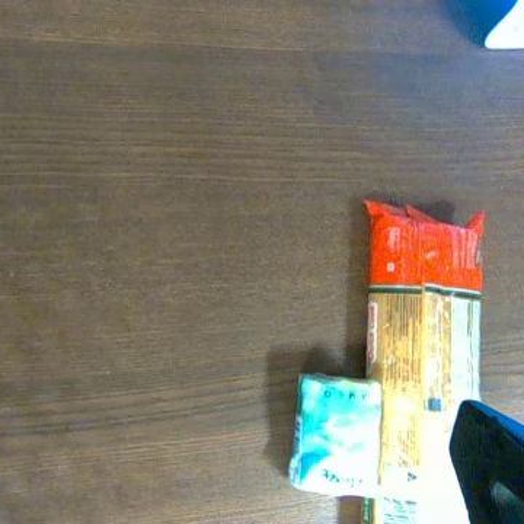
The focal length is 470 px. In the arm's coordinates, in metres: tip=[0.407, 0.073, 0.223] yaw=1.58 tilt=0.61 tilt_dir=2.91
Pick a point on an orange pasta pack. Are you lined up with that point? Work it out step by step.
Orange pasta pack: at (427, 264)
Spot straight below the gripper: (166, 356)
Gap right in the picture ≈ 0.180 m
Gap up in the picture ≈ 0.064 m
Picture right, in the arm's axes = (cos(yaw), sin(yaw)) = (cos(1.58), sin(1.58)) = (-0.009, 1.000)
Picture up, in the arm's axes = (-sin(yaw), cos(yaw)) = (-1.000, -0.009)
Move = gap right · picture right + gap up · picture up = 0.180 · (-0.009, 1.000) + 0.064 · (-1.000, -0.009) = (-0.066, 0.179) m
Goal = tip + move = (0.407, 0.073) + (-0.066, 0.179) = (0.341, 0.252) m
Length of the move = √((-0.066)² + 0.179²) = 0.191 m
Lined up (within 0.02 m)? 0.191 ≥ 0.02, so no
